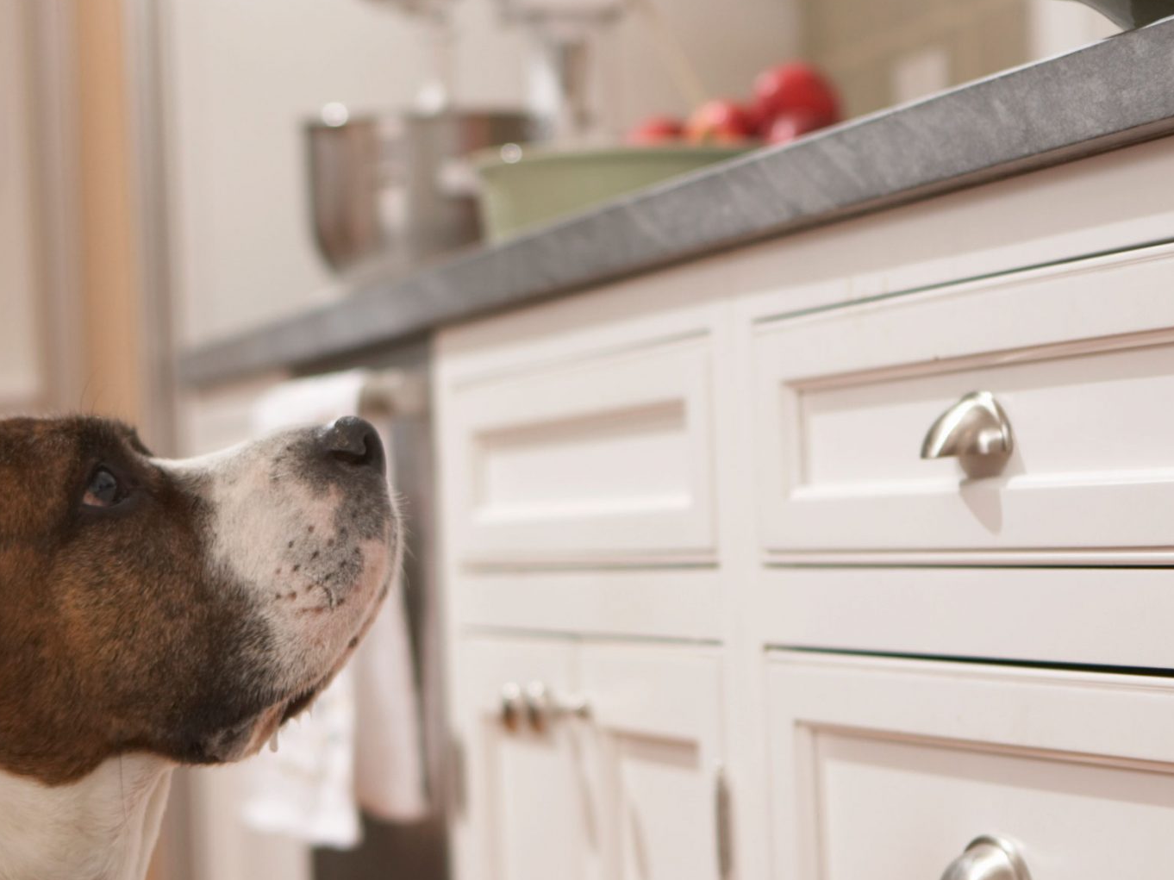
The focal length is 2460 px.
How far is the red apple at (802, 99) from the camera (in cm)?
216.0
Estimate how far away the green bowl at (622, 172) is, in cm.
222.1
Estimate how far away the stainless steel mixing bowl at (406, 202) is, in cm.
276.4
